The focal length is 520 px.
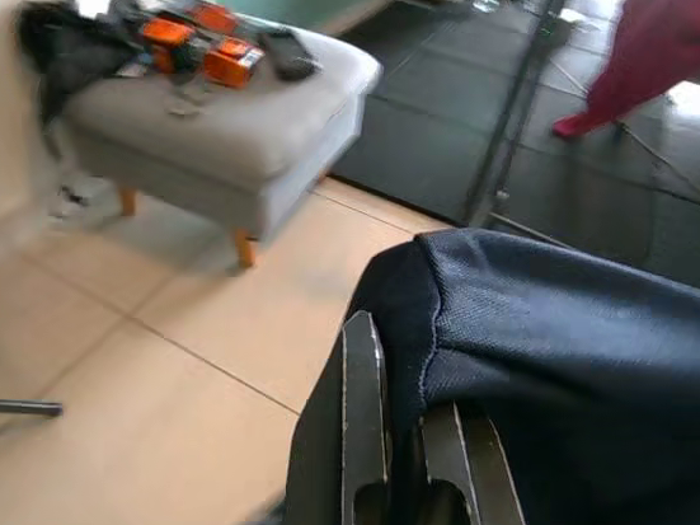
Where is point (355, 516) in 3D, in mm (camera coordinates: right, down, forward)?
(1, 31, 63)

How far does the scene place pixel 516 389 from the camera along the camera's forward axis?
8.7 cm

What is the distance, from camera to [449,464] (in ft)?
0.220

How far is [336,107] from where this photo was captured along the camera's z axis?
1015mm

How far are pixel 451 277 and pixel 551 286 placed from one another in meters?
0.027

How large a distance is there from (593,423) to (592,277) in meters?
0.034

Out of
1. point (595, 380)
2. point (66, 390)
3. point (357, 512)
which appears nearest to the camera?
point (357, 512)

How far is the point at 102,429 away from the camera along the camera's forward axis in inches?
34.57

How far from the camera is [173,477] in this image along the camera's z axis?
0.840 m

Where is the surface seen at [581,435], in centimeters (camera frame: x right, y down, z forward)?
(4.5, 3.4, 10.1)

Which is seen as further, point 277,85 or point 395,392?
point 277,85

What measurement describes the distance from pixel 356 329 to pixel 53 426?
97.2 centimetres

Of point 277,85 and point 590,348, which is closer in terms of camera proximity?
point 590,348

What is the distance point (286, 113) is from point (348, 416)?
36.62 inches

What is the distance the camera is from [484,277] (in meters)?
0.104

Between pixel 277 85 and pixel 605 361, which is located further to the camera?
pixel 277 85

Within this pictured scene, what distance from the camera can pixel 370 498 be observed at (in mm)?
65

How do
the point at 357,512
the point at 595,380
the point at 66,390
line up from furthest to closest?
the point at 66,390 → the point at 595,380 → the point at 357,512

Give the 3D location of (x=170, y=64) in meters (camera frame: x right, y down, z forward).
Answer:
(-0.354, -0.392, 1.019)

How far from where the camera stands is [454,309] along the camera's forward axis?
0.293 ft

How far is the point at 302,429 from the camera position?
82 mm

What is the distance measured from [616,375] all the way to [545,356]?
0.63 inches

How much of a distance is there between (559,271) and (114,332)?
1.024 meters
